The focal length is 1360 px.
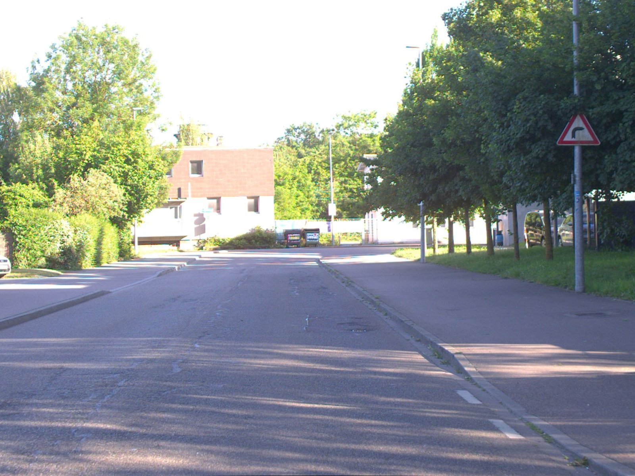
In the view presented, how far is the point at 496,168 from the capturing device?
120 feet

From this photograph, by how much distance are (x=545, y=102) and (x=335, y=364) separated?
1351 cm

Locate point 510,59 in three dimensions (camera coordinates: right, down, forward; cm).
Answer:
(408, -375, 2871)

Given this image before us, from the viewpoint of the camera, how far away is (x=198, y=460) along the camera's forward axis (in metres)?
8.46

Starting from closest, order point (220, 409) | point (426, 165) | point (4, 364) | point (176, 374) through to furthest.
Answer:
point (220, 409)
point (176, 374)
point (4, 364)
point (426, 165)

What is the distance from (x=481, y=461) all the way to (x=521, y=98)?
772 inches

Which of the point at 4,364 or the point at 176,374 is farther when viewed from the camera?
the point at 4,364

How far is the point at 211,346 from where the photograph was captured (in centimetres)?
1612

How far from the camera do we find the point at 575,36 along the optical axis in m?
29.2

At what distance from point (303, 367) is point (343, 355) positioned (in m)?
1.45

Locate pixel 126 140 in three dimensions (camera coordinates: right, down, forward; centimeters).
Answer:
(-982, -501, 7000)

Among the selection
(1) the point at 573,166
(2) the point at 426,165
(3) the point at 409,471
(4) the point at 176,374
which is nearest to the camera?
(3) the point at 409,471

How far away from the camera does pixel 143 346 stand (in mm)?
16151

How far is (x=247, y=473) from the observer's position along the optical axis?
8.01 m

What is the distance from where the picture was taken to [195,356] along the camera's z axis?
14841 mm

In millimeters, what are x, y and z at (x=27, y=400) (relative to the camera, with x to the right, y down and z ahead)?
(-2441, 1361, 11445)

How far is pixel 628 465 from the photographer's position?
26.3 feet

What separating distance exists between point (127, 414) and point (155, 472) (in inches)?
96.3

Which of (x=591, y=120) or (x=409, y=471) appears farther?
(x=591, y=120)

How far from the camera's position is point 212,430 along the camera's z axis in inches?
377

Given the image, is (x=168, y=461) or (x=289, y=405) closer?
(x=168, y=461)

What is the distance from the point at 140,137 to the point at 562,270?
42616 millimetres

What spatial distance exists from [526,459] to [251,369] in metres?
5.37
